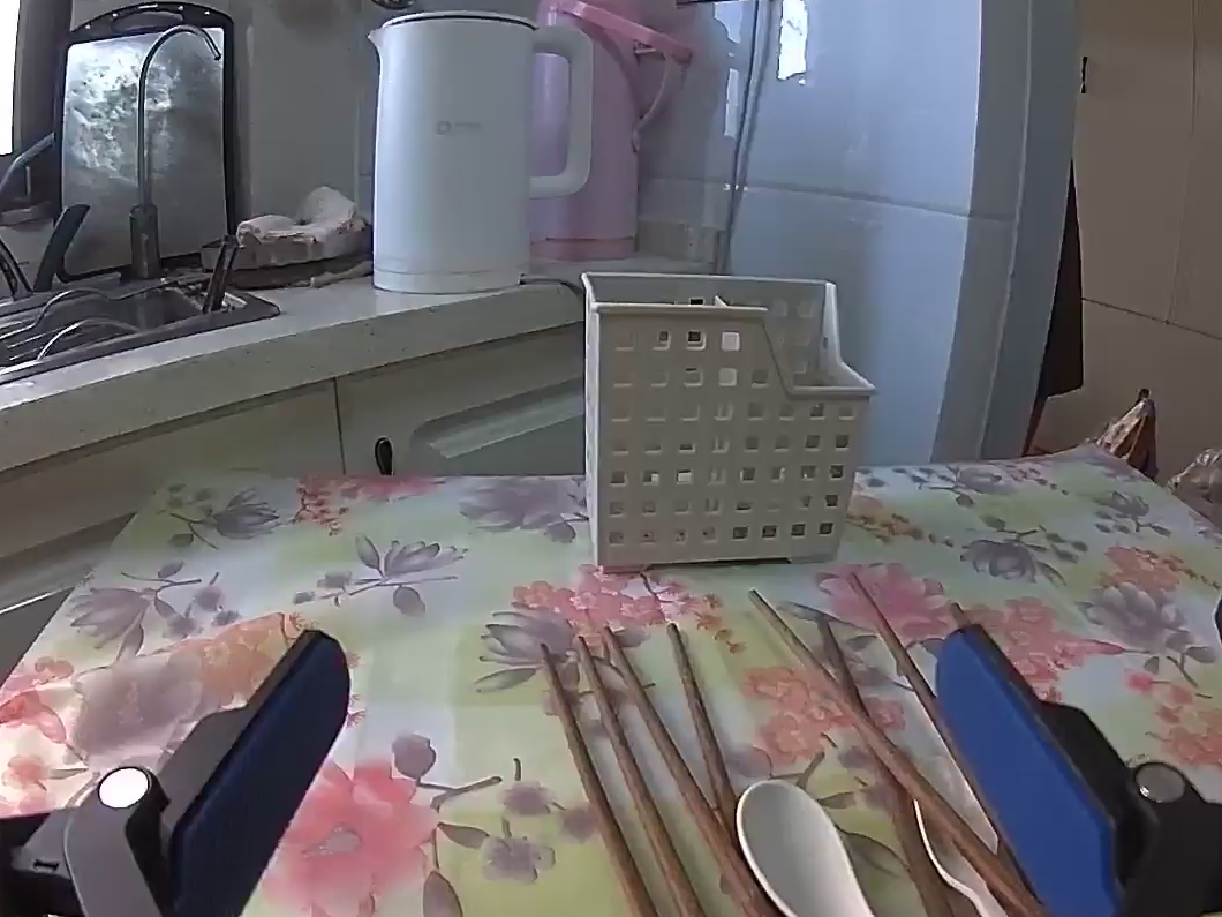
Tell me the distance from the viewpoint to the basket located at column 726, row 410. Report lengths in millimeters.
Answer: approx. 357 mm
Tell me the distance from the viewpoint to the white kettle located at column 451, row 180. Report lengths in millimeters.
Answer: approx. 563 mm
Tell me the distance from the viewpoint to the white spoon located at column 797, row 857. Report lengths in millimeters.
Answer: approx. 207 mm
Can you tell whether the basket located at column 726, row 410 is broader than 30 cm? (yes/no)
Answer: no
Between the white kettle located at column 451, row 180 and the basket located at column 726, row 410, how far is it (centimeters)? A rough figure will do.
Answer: approx. 36 cm
